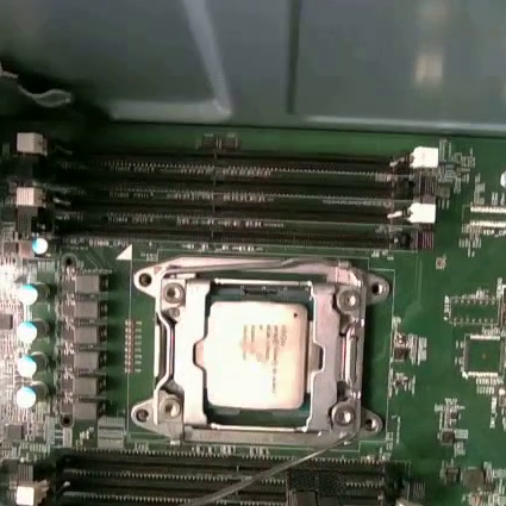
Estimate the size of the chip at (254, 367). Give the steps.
Real size ≈ 4.3 cm
Edges: (254, 301), (254, 408)
Size in the image = 408 - 301 = 107 px
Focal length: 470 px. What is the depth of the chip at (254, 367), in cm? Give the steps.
Depth = focal length · real size / size in the image = 470 · 4.3 / 107 = 18.9 cm
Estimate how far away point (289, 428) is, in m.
0.189
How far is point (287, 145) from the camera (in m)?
0.189
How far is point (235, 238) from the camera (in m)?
0.190
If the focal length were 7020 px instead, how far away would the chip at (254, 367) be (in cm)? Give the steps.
Depth = focal length · real size / size in the image = 7020 · 4.3 / 107 = 282.1 cm
